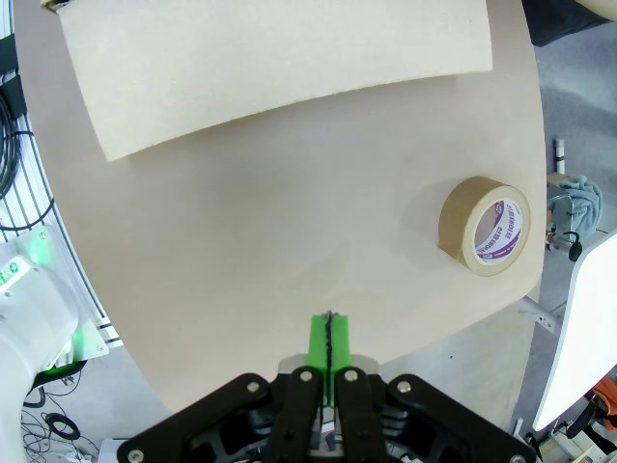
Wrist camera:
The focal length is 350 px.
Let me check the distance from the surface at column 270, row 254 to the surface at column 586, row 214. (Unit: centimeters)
161.1 cm.
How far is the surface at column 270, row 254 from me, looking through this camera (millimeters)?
359 mm.
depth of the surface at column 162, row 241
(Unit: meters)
0.329 m.
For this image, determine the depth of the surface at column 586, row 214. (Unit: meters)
1.240 m.
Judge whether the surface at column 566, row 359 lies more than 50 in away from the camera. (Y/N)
N.
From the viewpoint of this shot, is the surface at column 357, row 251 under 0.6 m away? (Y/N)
Y.
